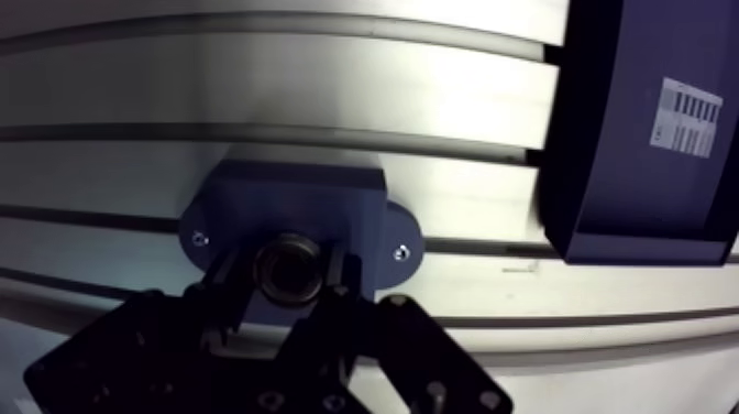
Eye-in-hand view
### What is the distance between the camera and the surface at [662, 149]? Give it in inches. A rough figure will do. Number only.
7

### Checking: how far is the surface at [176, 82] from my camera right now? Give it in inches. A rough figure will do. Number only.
7

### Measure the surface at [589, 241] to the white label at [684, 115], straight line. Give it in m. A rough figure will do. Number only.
0.09

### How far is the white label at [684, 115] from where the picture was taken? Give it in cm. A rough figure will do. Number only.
17

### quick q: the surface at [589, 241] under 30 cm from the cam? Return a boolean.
true

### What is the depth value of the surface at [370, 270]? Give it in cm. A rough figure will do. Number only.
19

